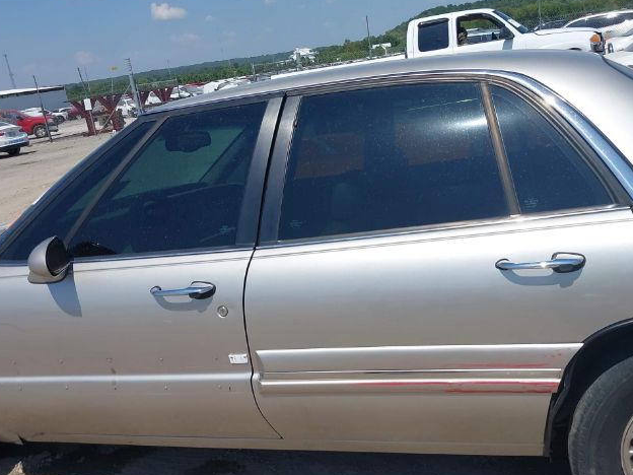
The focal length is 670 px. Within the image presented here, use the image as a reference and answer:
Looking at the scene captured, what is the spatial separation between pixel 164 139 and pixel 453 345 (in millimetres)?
1535

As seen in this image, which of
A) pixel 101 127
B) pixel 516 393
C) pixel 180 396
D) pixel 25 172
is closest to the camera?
pixel 516 393

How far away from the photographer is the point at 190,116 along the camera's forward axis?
9.64 feet

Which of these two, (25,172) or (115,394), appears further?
(25,172)

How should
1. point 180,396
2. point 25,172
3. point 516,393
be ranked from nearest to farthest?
point 516,393
point 180,396
point 25,172

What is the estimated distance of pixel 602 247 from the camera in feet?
7.02

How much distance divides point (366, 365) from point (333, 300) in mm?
275

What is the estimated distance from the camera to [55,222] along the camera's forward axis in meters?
2.99

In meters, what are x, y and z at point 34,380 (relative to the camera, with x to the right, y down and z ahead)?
(-1.20, 0.61, 2.93)

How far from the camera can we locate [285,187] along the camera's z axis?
264 centimetres

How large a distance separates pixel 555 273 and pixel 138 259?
1607mm

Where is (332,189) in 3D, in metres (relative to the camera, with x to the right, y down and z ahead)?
(0.06, -0.19, 2.61)

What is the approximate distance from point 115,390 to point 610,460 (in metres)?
1.94

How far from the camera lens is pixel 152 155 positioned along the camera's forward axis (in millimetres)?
2988

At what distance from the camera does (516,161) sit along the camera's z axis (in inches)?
92.9

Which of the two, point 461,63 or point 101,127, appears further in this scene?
point 101,127

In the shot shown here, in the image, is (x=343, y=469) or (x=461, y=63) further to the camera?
(x=343, y=469)

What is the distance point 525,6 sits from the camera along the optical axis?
1706 inches

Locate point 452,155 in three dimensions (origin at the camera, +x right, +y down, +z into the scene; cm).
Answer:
(51, -30, 247)

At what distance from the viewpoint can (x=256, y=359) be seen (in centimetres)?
258

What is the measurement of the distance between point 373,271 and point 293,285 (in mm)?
306

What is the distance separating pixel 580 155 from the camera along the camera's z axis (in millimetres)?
2275

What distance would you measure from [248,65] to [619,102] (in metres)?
38.3
